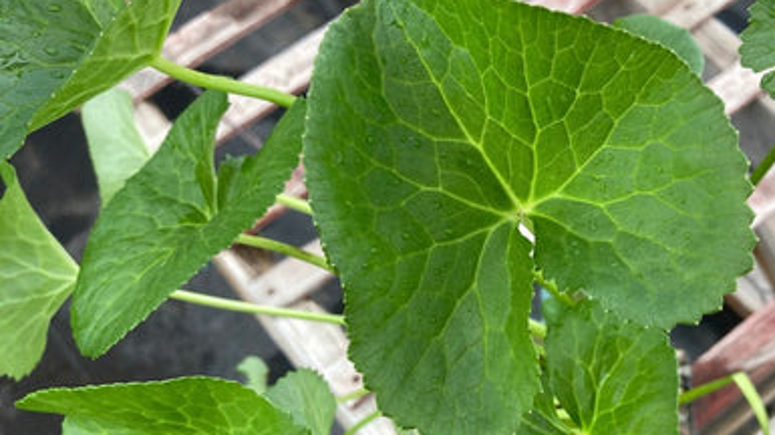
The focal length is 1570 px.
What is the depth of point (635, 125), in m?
0.490
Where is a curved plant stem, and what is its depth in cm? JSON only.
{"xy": [254, 307], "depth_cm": 64.5}
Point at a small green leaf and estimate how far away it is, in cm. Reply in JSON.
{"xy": [506, 174], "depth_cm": 49.5}
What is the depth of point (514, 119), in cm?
48.9
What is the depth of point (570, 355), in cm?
55.7
